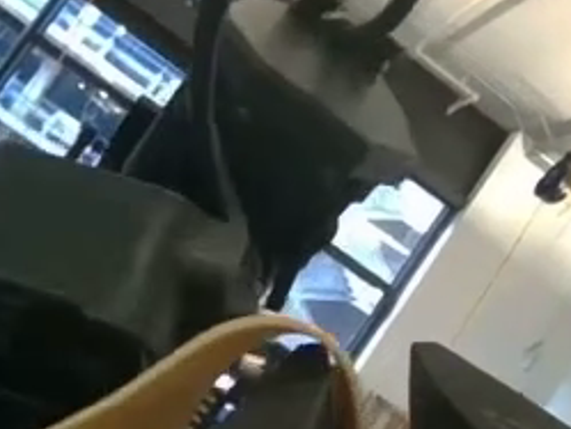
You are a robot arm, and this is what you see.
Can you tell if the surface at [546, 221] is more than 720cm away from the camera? no
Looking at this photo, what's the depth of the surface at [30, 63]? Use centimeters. 438.3cm
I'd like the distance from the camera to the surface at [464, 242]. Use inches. 179.1in
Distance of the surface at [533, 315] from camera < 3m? no
